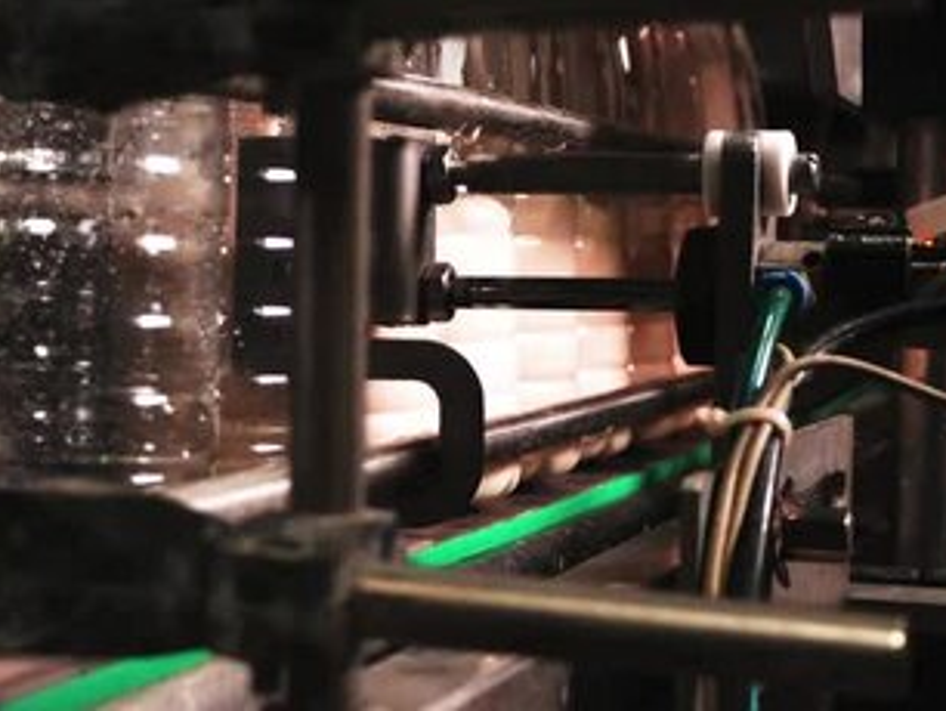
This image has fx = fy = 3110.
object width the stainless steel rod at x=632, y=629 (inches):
0.5
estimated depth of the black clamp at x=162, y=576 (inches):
22.2
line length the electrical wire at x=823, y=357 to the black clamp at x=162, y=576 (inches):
10.9
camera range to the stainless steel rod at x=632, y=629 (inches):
21.4
